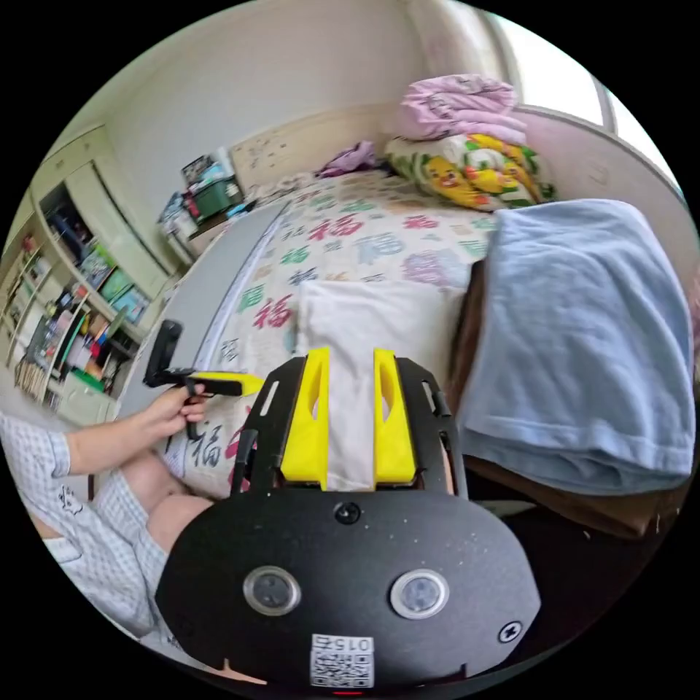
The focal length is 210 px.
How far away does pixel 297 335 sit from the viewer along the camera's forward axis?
46.2 cm

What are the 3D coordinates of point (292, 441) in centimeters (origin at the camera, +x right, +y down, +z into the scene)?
(-2.1, 3.1, 6.9)

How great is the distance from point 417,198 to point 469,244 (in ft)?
1.658

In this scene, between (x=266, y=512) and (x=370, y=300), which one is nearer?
(x=266, y=512)

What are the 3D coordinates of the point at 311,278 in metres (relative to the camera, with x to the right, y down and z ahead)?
(-0.122, -0.227, 0.590)

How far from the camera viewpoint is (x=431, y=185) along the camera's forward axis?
69.1 centimetres

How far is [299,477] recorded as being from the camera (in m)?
0.059

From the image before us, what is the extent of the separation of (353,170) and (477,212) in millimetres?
1271

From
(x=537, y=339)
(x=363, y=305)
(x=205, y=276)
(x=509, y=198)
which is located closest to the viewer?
(x=537, y=339)

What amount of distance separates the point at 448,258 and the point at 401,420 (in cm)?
60.2

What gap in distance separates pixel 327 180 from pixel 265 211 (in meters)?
0.599

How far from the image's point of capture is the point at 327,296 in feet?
1.588

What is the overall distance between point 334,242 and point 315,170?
1.570 meters

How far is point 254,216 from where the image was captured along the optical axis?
3.916 ft

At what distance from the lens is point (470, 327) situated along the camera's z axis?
11.33 inches

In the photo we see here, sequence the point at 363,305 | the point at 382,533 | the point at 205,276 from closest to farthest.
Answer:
the point at 382,533 < the point at 363,305 < the point at 205,276

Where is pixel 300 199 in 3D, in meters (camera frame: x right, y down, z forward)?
(-0.367, -1.088, 1.184)

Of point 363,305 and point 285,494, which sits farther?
point 363,305

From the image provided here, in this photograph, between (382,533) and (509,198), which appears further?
(509,198)

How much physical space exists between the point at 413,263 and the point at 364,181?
1114 mm

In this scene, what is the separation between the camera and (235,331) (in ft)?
1.815

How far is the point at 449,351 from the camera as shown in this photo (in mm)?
368

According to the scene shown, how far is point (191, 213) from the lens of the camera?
1.454m
